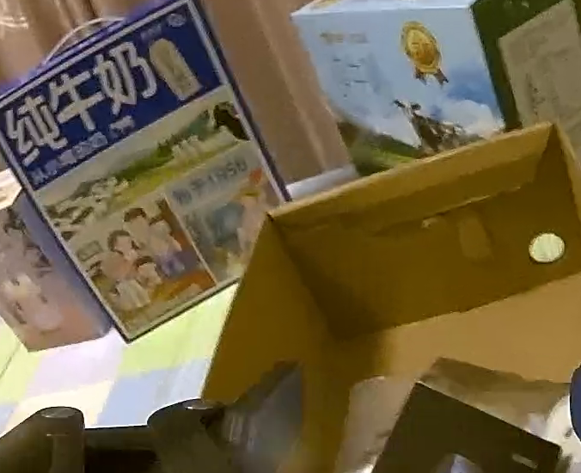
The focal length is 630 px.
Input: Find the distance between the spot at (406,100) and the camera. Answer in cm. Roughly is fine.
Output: 56
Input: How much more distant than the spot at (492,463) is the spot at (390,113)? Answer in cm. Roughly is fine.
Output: 33
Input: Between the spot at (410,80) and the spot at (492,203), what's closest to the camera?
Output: spot at (492,203)
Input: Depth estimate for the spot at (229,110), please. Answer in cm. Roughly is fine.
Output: 58
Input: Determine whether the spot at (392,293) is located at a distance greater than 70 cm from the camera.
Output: no
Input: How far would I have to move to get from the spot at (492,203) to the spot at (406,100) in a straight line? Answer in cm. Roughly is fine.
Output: 17
